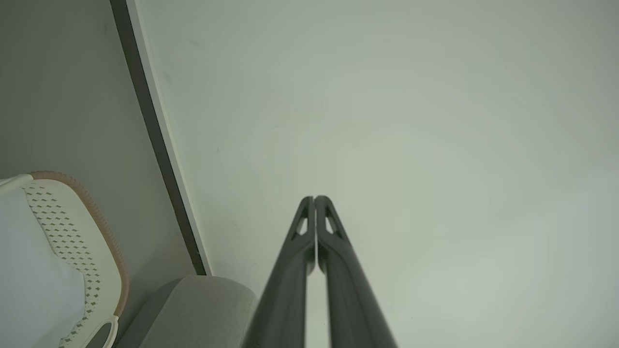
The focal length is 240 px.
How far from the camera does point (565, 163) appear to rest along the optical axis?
0.668 m

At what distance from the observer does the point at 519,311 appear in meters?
1.019

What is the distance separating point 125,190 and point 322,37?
0.634 meters

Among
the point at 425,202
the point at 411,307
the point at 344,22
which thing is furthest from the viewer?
the point at 411,307

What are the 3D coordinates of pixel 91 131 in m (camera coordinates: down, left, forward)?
(-0.118, 0.488, 0.504)

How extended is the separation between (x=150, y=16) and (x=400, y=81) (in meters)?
0.631

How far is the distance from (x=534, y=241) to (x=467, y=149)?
0.495 m

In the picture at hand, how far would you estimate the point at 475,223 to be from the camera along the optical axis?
2.606 ft

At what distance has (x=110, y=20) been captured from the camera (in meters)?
0.529

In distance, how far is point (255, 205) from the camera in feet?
2.628

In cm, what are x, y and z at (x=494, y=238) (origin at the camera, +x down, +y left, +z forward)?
(19.3, -65.6, 82.3)

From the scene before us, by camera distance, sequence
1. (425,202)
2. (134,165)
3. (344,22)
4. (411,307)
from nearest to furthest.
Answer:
(344,22), (134,165), (425,202), (411,307)

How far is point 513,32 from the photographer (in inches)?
20.67

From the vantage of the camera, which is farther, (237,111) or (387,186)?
(387,186)

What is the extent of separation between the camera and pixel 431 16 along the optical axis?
0.522 metres

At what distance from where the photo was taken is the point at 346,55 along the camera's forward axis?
571 millimetres

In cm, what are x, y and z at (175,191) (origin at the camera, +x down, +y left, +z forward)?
(2.3, 45.1, 77.7)

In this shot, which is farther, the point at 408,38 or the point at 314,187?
the point at 314,187

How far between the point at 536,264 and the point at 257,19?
1.265 metres

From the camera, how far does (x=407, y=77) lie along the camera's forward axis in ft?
1.931

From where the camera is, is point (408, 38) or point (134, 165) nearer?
point (408, 38)

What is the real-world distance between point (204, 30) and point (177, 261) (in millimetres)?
754

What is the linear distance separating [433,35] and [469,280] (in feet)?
2.995
